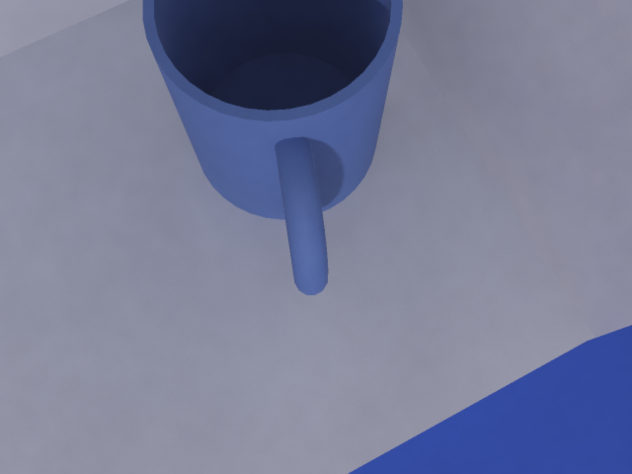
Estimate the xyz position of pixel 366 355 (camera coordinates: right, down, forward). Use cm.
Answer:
(1.7, 4.0, 24.3)

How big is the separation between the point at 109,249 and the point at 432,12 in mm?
140

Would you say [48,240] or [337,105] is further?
[48,240]

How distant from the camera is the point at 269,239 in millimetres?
254

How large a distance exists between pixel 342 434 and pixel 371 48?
4.98 inches

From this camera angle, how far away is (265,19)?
24.7cm

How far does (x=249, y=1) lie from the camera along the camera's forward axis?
0.23 m

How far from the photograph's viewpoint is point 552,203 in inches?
8.96

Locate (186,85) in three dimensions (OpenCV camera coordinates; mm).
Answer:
(-33, -38, 179)

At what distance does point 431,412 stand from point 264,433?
0.06 m

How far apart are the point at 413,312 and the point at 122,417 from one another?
0.343 ft

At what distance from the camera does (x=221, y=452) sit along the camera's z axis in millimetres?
234

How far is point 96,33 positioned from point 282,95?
0.08m

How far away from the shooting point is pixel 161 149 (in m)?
0.26

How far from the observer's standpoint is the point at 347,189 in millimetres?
249

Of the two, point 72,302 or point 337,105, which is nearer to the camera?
point 337,105

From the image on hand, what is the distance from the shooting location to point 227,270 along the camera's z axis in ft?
0.82

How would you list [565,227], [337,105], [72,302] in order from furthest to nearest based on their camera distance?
[72,302], [565,227], [337,105]

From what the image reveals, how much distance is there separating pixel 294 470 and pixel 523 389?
0.09 metres

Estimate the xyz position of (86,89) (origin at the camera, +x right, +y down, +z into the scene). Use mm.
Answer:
(-87, -56, 270)

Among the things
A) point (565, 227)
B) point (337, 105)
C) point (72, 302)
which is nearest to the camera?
point (337, 105)

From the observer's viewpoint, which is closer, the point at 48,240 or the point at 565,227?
the point at 565,227

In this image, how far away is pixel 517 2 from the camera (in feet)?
0.63
